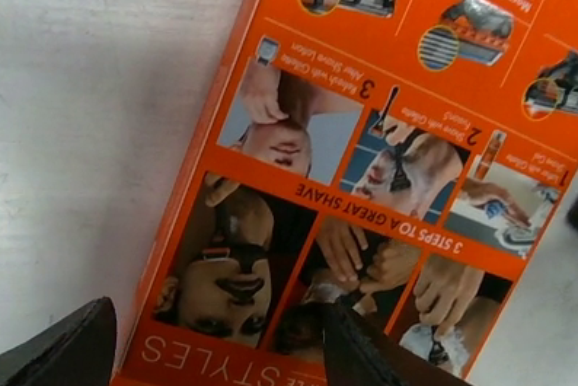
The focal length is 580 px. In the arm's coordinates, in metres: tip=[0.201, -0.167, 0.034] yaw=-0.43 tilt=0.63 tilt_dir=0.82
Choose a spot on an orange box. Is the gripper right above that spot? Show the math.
Orange box: at (436, 45)
Going straight down, the gripper lands at: (220, 311)
Offset right in the image ≈ 0.050 m
Offset up in the image ≈ 0.066 m
Image right, in the arm's axes = (cos(yaw), sin(yaw)) = (cos(-0.43), sin(-0.43)) = (0.909, -0.417)
Image up, in the arm's axes = (-sin(yaw), cos(yaw)) = (0.417, 0.909)
Move = offset right × image right + offset up × image up = 0.050 × (0.909, -0.417) + 0.066 × (0.417, 0.909) = (0.073, 0.039) m
New position = tip + move = (0.201, -0.167) + (0.073, 0.039) = (0.274, -0.128) m
Distance to move = √(0.073² + 0.039²) = 0.083 m
Lined up (within 0.02 m)? 0.083 ≥ 0.02, so no
